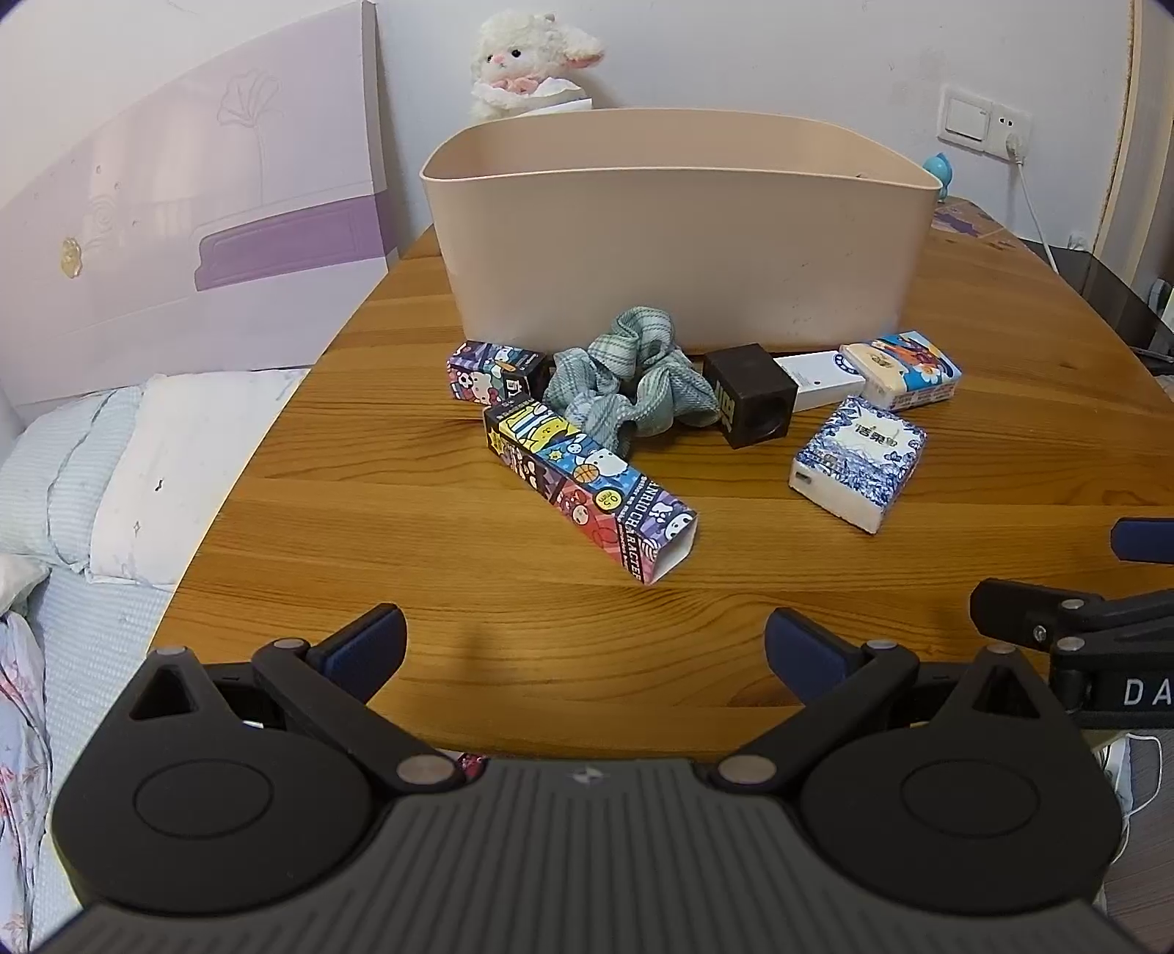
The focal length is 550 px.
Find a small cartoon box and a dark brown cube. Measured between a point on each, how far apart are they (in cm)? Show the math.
Small cartoon box: at (625, 514), depth ≈ 20.6 cm
Dark brown cube: at (756, 392), depth ≈ 24.0 cm
Difference across the image ≈ 8.2 cm
Depth difference = 24.0 − 20.6 = 3.4 cm
Distance = √(difference across the image² + depth difference²) = √(8.2² + 3.4²) = 8.9 cm
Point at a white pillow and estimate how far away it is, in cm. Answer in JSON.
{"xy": [197, 425], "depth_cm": 73.5}
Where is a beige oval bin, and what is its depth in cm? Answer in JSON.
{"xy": [780, 233], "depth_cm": 23.9}
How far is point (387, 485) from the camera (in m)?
0.257
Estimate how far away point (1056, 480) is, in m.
0.231
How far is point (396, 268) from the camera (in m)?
0.442
